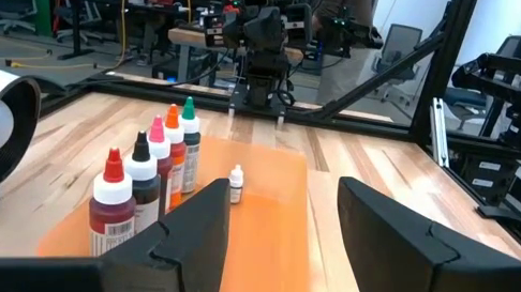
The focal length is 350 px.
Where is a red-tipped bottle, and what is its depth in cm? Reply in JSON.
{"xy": [114, 202], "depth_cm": 25.9}
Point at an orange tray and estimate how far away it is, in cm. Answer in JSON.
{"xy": [266, 279], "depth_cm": 33.1}
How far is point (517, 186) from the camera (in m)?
2.520
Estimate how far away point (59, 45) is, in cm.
428.3
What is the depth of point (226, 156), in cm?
45.6
